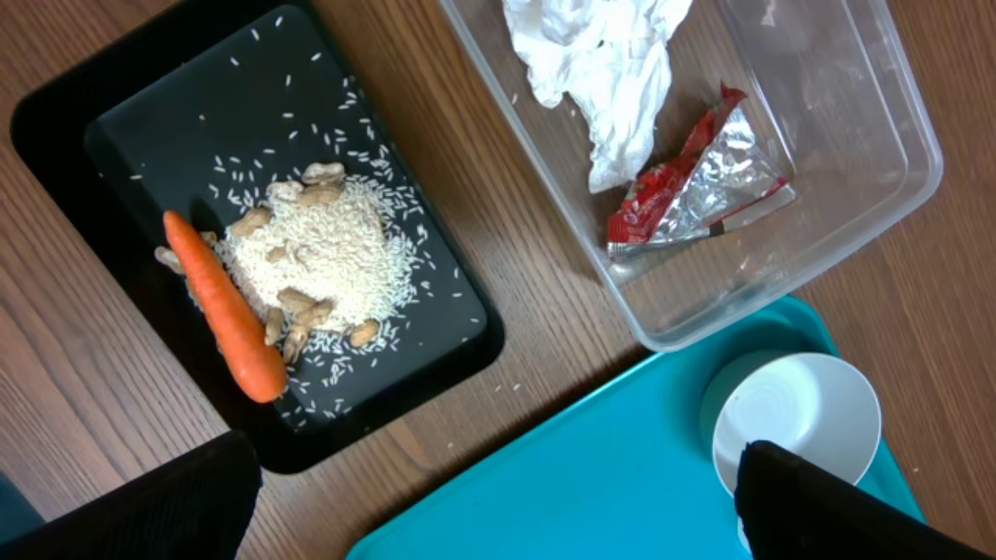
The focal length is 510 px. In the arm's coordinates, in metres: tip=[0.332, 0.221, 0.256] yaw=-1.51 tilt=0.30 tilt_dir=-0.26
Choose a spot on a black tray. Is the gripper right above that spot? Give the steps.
Black tray: pixel (178, 100)
Going straight down, the gripper lands at: (462, 265)
Error right in the picture ≈ -0.178 m
Error up in the picture ≈ 0.105 m
Picture right, in the arm's axes = (cos(yaw), sin(yaw)) = (cos(-1.51), sin(-1.51)) = (0.061, -0.998)
Picture up, in the arm's axes = (-sin(yaw), cos(yaw)) = (0.998, 0.061)
Move = error right × picture right + error up × picture up = -0.178 × (0.061, -0.998) + 0.105 × (0.998, 0.061) = (0.094, 0.184) m
Target = tip + move = (0.332, 0.221) + (0.094, 0.184) = (0.426, 0.405) m
Distance to move = √(0.094² + 0.184²) = 0.207 m
Lined up (within 0.02 m)? 0.207 ≥ 0.02, so no
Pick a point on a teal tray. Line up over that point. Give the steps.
Teal tray: pixel (599, 489)
Going straight down, the gripper lands at: (462, 265)
Error right in the picture ≈ 0.107 m
Error up in the picture ≈ -0.175 m
Picture right, in the arm's axes = (cos(yaw), sin(yaw)) = (cos(-1.51), sin(-1.51)) = (0.061, -0.998)
Picture up, in the arm's axes = (-sin(yaw), cos(yaw)) = (0.998, 0.061)
Move = error right × picture right + error up × picture up = 0.107 × (0.061, -0.998) + (-0.175) × (0.998, 0.061) = (-0.168, -0.117) m
Target = tip + move = (0.332, 0.221) + (-0.168, -0.117) = (0.164, 0.104) m
Distance to move = √((-0.168)² + (-0.117)²) = 0.205 m
Already lined up (within 0.02 m)? 0.205 ≥ 0.02, so no
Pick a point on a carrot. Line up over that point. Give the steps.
Carrot: pixel (254, 358)
Going straight down, the gripper lands at: (462, 265)
Error right in the picture ≈ -0.134 m
Error up in the picture ≈ -0.057 m
Picture right, in the arm's axes = (cos(yaw), sin(yaw)) = (cos(-1.51), sin(-1.51)) = (0.061, -0.998)
Picture up, in the arm's axes = (-sin(yaw), cos(yaw)) = (0.998, 0.061)
Move = error right × picture right + error up × picture up = -0.134 × (0.061, -0.998) + (-0.057) × (0.998, 0.061) = (-0.065, 0.130) m
Target = tip + move = (0.332, 0.221) + (-0.065, 0.130) = (0.267, 0.351) m
Distance to move = √((-0.065)² + 0.130²) = 0.145 m
Already lined up (within 0.02 m)? 0.145 ≥ 0.02, so no
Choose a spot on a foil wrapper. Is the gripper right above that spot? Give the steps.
Foil wrapper: pixel (704, 195)
Going straight down, the gripper lands at: (462, 265)
Error right in the picture ≈ 0.148 m
Error up in the picture ≈ 0.050 m
Picture right, in the arm's axes = (cos(yaw), sin(yaw)) = (cos(-1.51), sin(-1.51)) = (0.061, -0.998)
Picture up, in the arm's axes = (-sin(yaw), cos(yaw)) = (0.998, 0.061)
Move = error right × picture right + error up × picture up = 0.148 × (0.061, -0.998) + 0.050 × (0.998, 0.061) = (0.059, -0.145) m
Target = tip + move = (0.332, 0.221) + (0.059, -0.145) = (0.391, 0.076) m
Distance to move = √(0.059² + (-0.145)²) = 0.157 m
Lined up (within 0.02 m)? 0.157 ≥ 0.02, so no
